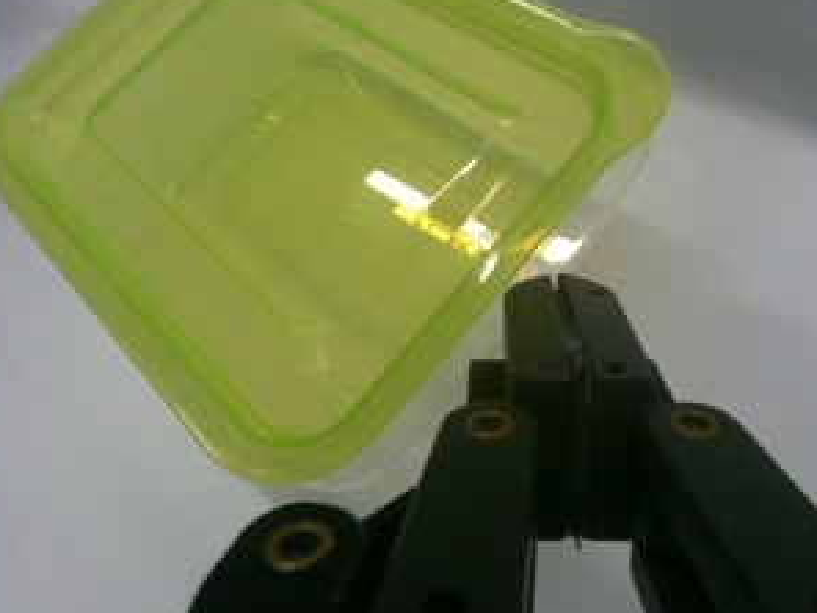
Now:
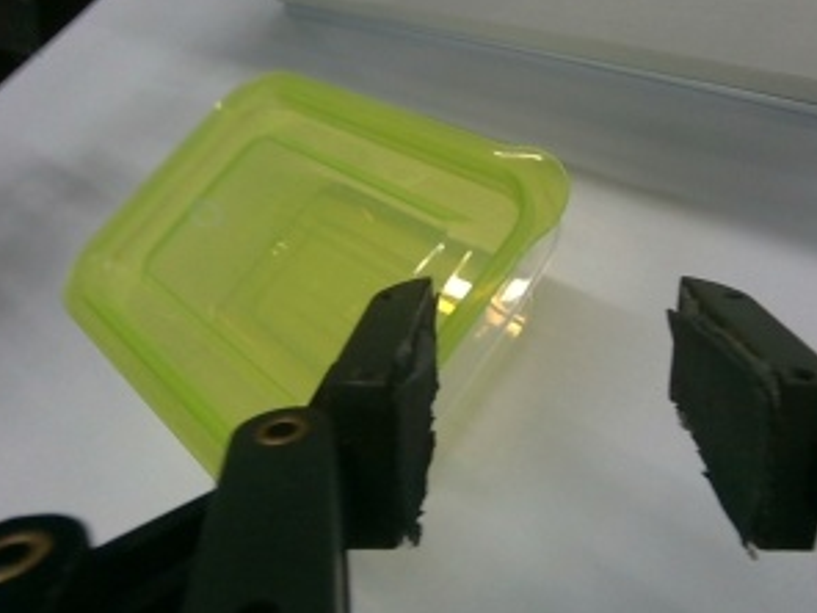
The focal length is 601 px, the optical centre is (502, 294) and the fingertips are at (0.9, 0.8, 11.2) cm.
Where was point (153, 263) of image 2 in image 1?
[96, 122]
